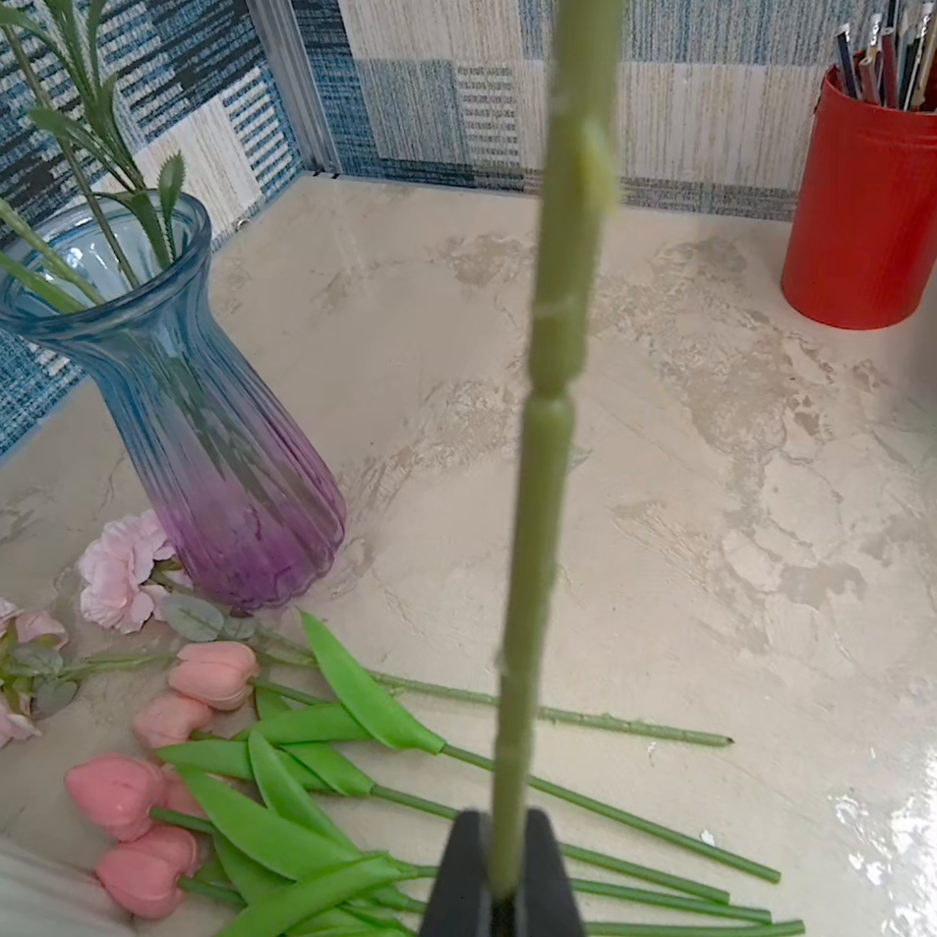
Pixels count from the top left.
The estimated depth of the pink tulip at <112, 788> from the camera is 12.3 inches.
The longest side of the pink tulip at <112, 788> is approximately 1.7 inches.
